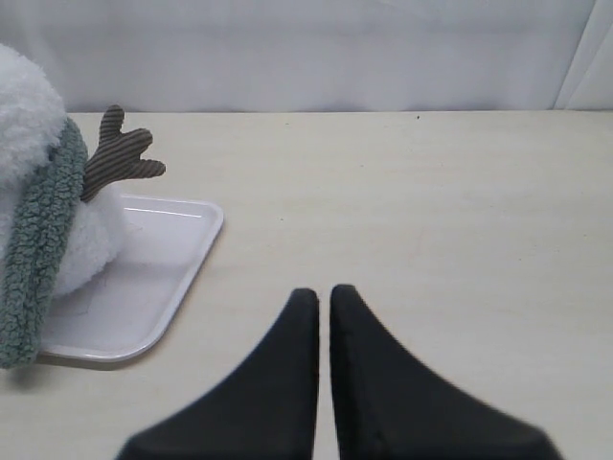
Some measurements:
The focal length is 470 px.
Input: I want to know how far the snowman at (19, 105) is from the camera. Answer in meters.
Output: Approximately 0.293 m.
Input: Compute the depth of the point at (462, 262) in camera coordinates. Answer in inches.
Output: Roughly 16.4 in from the viewpoint.
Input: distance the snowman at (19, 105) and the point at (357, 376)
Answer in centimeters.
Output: Approximately 30.0 cm.
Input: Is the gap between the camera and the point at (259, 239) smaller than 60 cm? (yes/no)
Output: Yes
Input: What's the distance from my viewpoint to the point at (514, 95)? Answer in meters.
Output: Its depth is about 0.694 m.
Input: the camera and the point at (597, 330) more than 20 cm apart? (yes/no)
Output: Yes
